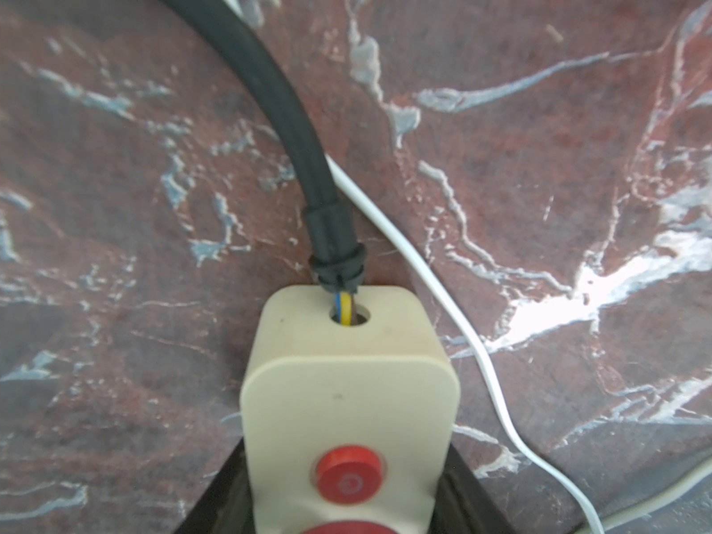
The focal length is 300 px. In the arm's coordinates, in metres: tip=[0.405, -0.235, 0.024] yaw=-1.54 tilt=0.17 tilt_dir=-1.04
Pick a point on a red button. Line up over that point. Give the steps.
Red button: pixel (347, 472)
Where the gripper would land: (342, 435)
Offset right in the image ≈ -0.002 m
Offset up in the image ≈ 0.019 m, after correcting for the viewing angle (in raw pixels, the point is below the landing spot)
Image right, in the arm's axes = (cos(yaw), sin(yaw)) = (cos(-1.54), sin(-1.54)) = (0.031, -1.000)
Image up, in the arm's axes = (-sin(yaw), cos(yaw)) = (1.000, 0.031)
Move = offset right * image right + offset up * image up = -0.002 * (0.031, -1.000) + 0.019 * (1.000, 0.031) = (0.019, 0.003) m
Goal = tip + move = (0.405, -0.235) + (0.019, 0.003) = (0.424, -0.232) m
Distance to move = sqrt(0.019^2 + 0.003^2) = 0.019 m
Already lined up (within 0.02 m)? 0.019 < 0.02, so yes
